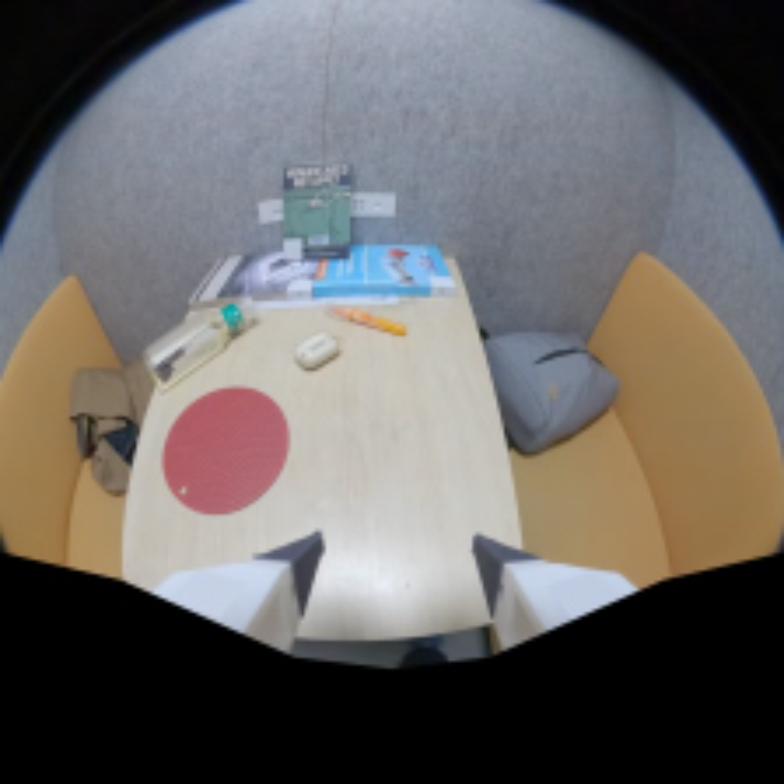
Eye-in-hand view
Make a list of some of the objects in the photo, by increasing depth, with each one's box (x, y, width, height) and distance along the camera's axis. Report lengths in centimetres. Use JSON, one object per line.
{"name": "red round placemat", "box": [164, 388, 126, 126], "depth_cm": 31.1}
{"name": "clear bottle", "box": [144, 301, 112, 91], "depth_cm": 37.4}
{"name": "white earbud case", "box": [294, 332, 46, 39], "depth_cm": 39.6}
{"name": "orange pen", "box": [332, 308, 74, 28], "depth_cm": 46.2}
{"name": "green book", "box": [284, 164, 70, 95], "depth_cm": 49.4}
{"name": "blue book", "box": [301, 245, 154, 53], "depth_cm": 55.3}
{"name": "gray bag", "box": [483, 332, 137, 123], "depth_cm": 58.9}

